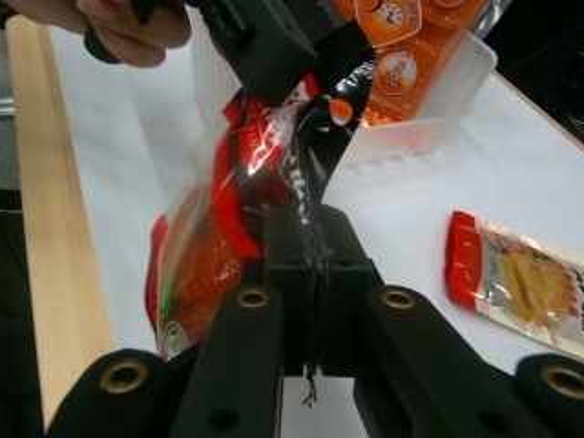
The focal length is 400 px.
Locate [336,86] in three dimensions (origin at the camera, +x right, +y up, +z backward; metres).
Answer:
(0.013, 0.038, -0.117)

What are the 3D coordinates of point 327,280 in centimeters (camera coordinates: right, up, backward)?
(0.7, -1.2, -7.9)

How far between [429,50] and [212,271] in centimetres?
31.6

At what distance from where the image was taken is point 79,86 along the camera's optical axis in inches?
13.32

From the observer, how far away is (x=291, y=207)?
11.5 cm

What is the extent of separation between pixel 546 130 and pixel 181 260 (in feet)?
1.568

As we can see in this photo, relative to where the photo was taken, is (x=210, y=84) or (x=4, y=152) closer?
(x=210, y=84)

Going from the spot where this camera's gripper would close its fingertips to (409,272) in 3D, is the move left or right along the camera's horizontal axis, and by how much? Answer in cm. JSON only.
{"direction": "right", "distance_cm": 8.5}

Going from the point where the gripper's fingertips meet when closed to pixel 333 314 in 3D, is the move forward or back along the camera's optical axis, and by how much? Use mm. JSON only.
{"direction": "back", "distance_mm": 33}

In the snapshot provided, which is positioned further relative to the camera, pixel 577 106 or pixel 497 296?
pixel 577 106

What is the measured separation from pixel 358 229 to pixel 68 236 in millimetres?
209

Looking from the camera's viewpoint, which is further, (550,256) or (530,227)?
(530,227)

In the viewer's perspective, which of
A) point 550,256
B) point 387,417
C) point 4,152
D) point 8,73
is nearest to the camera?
point 387,417

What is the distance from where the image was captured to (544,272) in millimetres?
301

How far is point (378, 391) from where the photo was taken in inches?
2.79

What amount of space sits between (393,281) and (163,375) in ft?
0.820

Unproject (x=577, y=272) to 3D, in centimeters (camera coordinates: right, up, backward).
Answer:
(21.6, -4.1, -31.7)

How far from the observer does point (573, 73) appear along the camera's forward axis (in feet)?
5.259

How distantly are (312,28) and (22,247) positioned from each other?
10.57 inches

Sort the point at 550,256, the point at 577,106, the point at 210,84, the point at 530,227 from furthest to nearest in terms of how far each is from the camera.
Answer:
the point at 577,106, the point at 530,227, the point at 550,256, the point at 210,84

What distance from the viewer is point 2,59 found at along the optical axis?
1.253m

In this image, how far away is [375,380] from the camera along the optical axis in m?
0.072

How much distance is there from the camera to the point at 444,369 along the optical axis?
57 millimetres

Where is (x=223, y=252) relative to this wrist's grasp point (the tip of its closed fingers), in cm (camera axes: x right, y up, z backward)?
(-2.1, -0.4, -0.8)

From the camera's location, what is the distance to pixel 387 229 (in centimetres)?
31.8

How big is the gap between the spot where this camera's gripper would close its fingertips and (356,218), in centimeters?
21.1

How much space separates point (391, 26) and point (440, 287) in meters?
0.219
